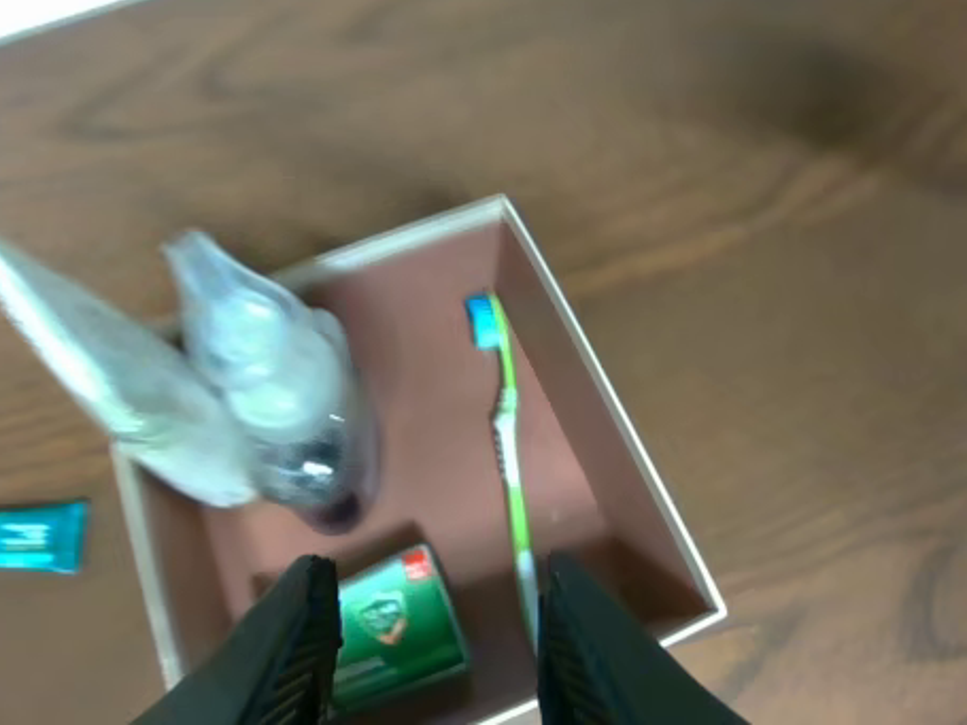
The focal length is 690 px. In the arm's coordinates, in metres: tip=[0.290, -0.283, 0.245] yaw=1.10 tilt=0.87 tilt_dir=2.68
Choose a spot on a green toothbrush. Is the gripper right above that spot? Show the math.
Green toothbrush: at (511, 470)
Going straight down, the gripper lands at: (424, 630)
Gap right in the picture ≈ 0.043 m
Gap up in the picture ≈ 0.076 m
Picture right, in the arm's axes = (cos(yaw), sin(yaw)) = (cos(1.10), sin(1.10)) = (0.454, 0.891)
Picture up, in the arm's axes = (-sin(yaw), cos(yaw)) = (-0.891, 0.454)
Move = gap right × picture right + gap up × picture up = 0.043 × (0.454, 0.891) + 0.076 × (-0.891, 0.454) = (-0.048, 0.073) m
Goal = tip + move = (0.290, -0.283) + (-0.048, 0.073) = (0.242, -0.210) m
Distance to move = √((-0.048)² + 0.073²) = 0.087 m
Lined up (within 0.02 m)? 0.087 ≥ 0.02, so no
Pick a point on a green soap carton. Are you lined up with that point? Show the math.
Green soap carton: at (404, 619)
Going straight down, the gripper lands at: (424, 630)
Gap right in the picture ≈ -0.009 m
Gap up in the picture ≈ 0.004 m
Picture right, in the arm's axes = (cos(yaw), sin(yaw)) = (cos(1.10), sin(1.10)) = (0.454, 0.891)
Picture up, in the arm's axes = (-sin(yaw), cos(yaw)) = (-0.891, 0.454)
Move = gap right × picture right + gap up × picture up = -0.009 × (0.454, 0.891) + 0.004 × (-0.891, 0.454) = (-0.008, -0.006) m
Goal = tip + move = (0.290, -0.283) + (-0.008, -0.006) = (0.282, -0.289) m
Distance to move = √((-0.008)² + (-0.006)²) = 0.010 m
Lined up (within 0.02 m)? 0.010 < 0.02, so yes
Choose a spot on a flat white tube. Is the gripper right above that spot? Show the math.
Flat white tube: at (54, 332)
Going straight down, the gripper lands at: (424, 630)
Gap right in the picture ≈ -0.096 m
Gap up in the picture ≈ 0.068 m
Picture right, in the arm's axes = (cos(yaw), sin(yaw)) = (cos(1.10), sin(1.10)) = (0.454, 0.891)
Picture up, in the arm's axes = (-sin(yaw), cos(yaw)) = (-0.891, 0.454)
Move = gap right × picture right + gap up × picture up = -0.096 × (0.454, 0.891) + 0.068 × (-0.891, 0.454) = (-0.104, -0.055) m
Goal = tip + move = (0.290, -0.283) + (-0.104, -0.055) = (0.186, -0.338) m
Distance to move = √((-0.104)² + (-0.055)²) = 0.118 m
Lined up (within 0.02 m)? 0.118 ≥ 0.02, so no
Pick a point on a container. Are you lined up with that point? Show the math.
Container: at (419, 364)
Going straight down, the gripper lands at: (424, 630)
Gap right in the picture ≈ -0.004 m
Gap up in the picture ≈ 0.135 m
Picture right, in the arm's axes = (cos(yaw), sin(yaw)) = (cos(1.10), sin(1.10)) = (0.454, 0.891)
Picture up, in the arm's axes = (-sin(yaw), cos(yaw)) = (-0.891, 0.454)
Move = gap right × picture right + gap up × picture up = -0.004 × (0.454, 0.891) + 0.135 × (-0.891, 0.454) = (-0.122, 0.058) m
Goal = tip + move = (0.290, -0.283) + (-0.122, 0.058) = (0.168, -0.225) m
Distance to move = √((-0.122)² + 0.058²) = 0.135 m
Lined up (within 0.02 m)? 0.135 ≥ 0.02, so no
